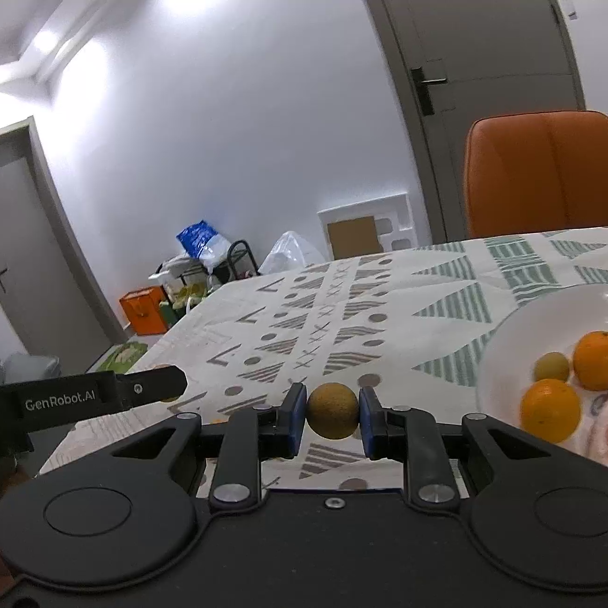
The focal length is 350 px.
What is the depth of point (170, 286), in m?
2.086
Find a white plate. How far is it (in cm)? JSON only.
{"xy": [512, 336], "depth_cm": 22.1}
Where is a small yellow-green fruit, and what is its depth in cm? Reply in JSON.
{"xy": [552, 366], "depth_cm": 19.1}
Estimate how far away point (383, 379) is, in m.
0.268
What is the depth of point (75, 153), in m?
1.852
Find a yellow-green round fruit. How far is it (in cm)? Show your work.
Position in the image: (332, 411)
Edge pixels: (331, 439), (333, 383)
Size in pixels = sqrt((333 - 331)^2 + (439 - 383)^2) = 56 px
Actual size ≈ 2.0 cm
Depth = focal length * actual size / size in pixels = 350 * 2.0 / 56 = 12.5 cm
